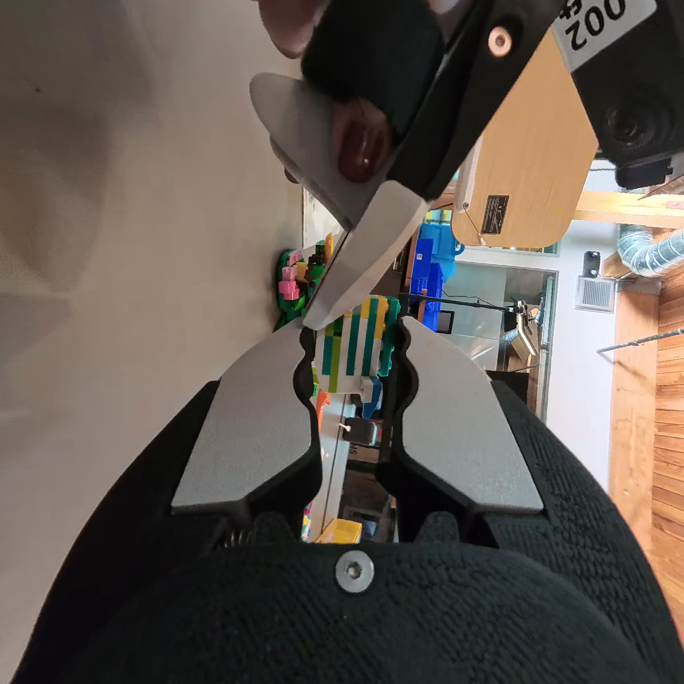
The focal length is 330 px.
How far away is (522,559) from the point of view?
52 mm

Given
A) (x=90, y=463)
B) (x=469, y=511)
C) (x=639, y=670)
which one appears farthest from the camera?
(x=90, y=463)

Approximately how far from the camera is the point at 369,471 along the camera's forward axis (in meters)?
2.11

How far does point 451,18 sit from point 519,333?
185.0 centimetres

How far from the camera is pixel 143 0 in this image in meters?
0.12

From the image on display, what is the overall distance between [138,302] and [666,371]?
465.9 centimetres

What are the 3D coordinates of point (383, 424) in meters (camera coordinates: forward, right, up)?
(1.828, 0.234, -0.462)

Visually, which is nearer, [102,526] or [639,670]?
[639,670]

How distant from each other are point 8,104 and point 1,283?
45mm

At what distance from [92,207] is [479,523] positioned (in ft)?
0.47

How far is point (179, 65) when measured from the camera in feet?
0.45

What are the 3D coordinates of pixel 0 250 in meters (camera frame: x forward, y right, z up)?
(0.091, -0.089, 0.024)

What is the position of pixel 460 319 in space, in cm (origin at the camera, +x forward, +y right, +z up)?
(402.6, 148.6, 27.6)

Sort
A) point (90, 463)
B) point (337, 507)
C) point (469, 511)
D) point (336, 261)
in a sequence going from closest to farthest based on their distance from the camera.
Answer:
point (469, 511) < point (336, 261) < point (90, 463) < point (337, 507)

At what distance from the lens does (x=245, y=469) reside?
7.0 centimetres

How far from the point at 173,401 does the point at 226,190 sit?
0.371 ft

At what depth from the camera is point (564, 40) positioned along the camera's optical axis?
12.6 cm

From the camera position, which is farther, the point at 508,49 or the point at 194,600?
the point at 508,49

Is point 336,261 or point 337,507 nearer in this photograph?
point 336,261

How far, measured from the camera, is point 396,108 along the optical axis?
8.6cm

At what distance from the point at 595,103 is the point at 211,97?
0.17 metres

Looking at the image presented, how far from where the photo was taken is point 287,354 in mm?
105

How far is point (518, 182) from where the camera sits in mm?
583
